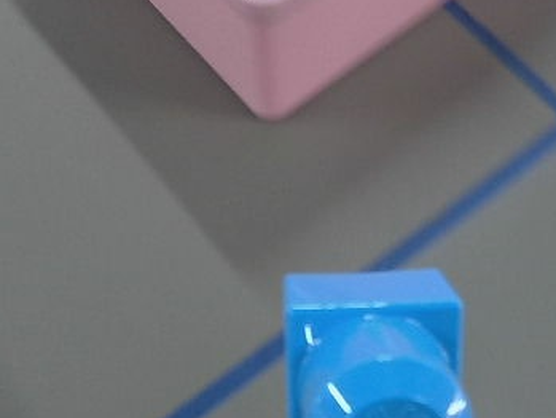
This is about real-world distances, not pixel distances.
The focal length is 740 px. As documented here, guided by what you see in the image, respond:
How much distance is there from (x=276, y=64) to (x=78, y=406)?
0.180 m

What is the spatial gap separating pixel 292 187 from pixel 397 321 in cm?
25.2

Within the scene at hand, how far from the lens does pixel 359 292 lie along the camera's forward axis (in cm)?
12.8

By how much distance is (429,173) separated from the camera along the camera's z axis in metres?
0.375

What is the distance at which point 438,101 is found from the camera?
1.288ft

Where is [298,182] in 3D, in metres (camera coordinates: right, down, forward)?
(0.011, -0.013, 0.373)

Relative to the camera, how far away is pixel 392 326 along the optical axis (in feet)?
0.395

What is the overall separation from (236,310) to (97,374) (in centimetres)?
6.7

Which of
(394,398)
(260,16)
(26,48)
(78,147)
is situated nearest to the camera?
(394,398)

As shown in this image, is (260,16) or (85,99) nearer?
(260,16)

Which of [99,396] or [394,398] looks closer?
[394,398]

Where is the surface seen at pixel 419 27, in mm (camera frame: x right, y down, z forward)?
(79, -101, 414)

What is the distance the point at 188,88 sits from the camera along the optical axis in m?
0.399

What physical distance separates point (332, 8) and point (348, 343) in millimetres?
262

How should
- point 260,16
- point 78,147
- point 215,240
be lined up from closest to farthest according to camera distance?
point 260,16 → point 215,240 → point 78,147

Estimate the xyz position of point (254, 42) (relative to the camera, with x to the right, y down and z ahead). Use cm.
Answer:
(-1.1, -7.6, 34.1)

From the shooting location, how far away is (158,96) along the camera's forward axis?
0.397 metres

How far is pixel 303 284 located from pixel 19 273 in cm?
25.5

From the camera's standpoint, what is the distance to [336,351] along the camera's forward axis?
116 millimetres

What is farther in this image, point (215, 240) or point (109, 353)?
point (215, 240)

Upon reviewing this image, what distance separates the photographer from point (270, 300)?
0.347 metres

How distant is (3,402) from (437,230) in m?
0.214

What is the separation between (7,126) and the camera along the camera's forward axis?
39.2 cm
